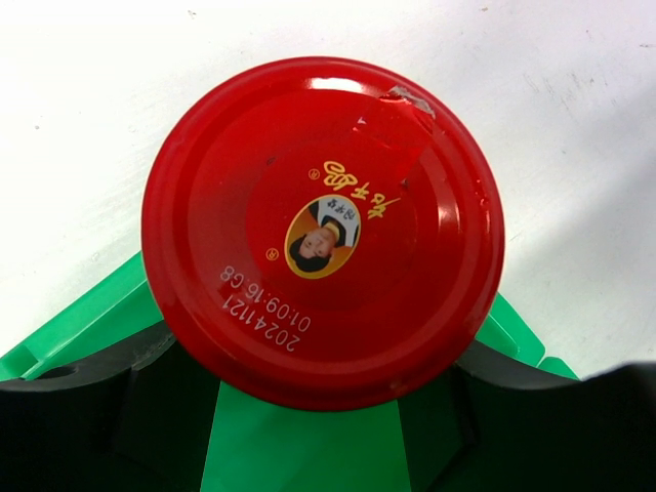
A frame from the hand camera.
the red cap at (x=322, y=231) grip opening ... 6.4 cm
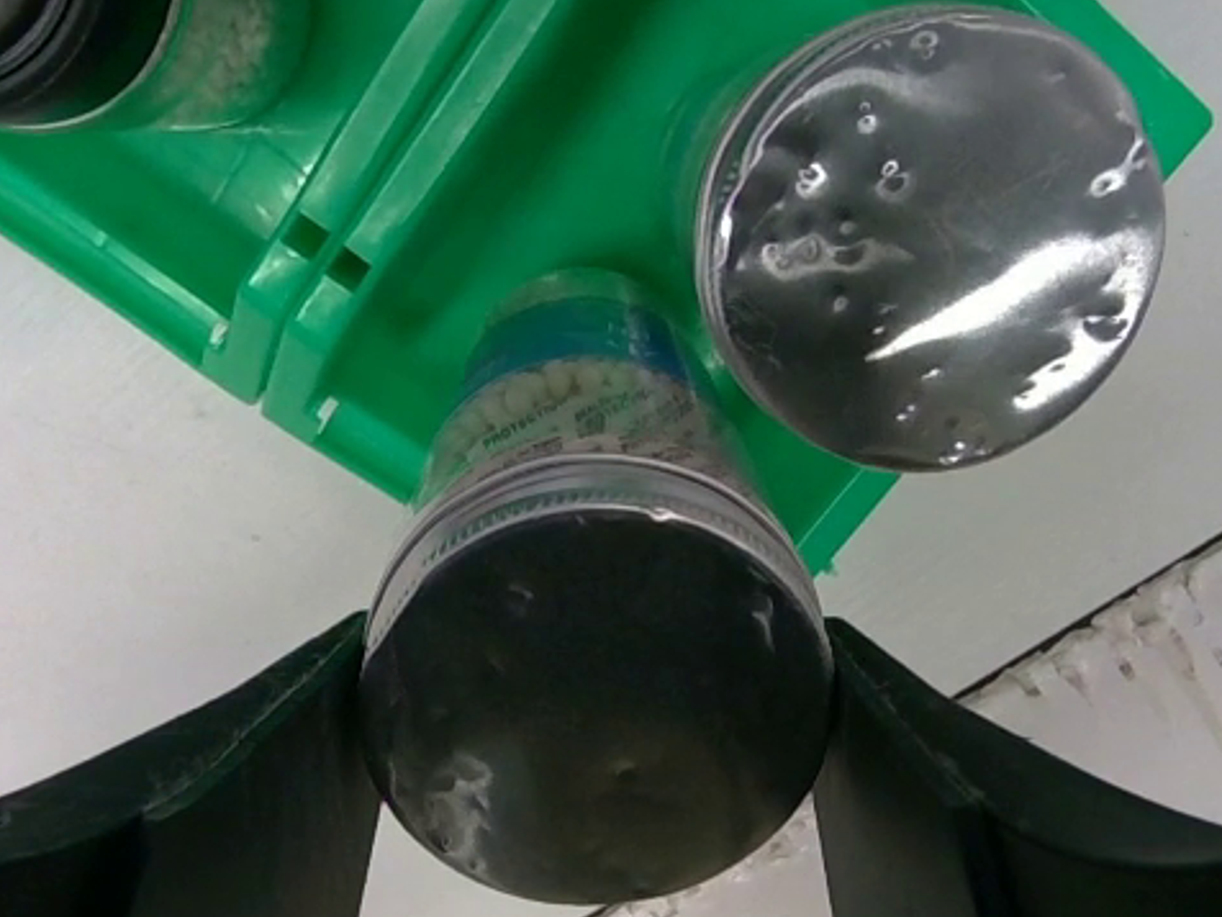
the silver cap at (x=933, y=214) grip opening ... 5.6 cm
